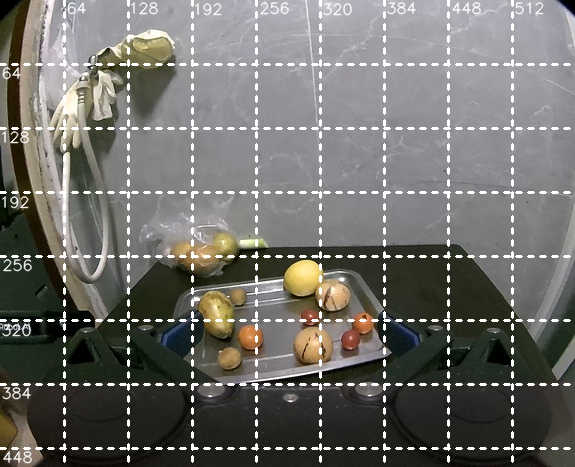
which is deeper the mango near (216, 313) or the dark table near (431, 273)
The dark table.
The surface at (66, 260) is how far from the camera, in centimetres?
Roughly 51.1 cm.
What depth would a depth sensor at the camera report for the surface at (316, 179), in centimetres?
Roughly 49.0 cm.
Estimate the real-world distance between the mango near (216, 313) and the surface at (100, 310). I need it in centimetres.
Roughly 53.3 cm.
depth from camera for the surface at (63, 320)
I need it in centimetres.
Roughly 12.0 cm.
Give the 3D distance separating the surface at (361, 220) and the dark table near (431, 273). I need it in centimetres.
Roughly 17.2 cm.
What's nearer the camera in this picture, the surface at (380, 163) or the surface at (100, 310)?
The surface at (380, 163).
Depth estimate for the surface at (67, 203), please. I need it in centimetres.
Roughly 39.9 cm.
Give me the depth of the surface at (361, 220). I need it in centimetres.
Roughly 50.9 cm.
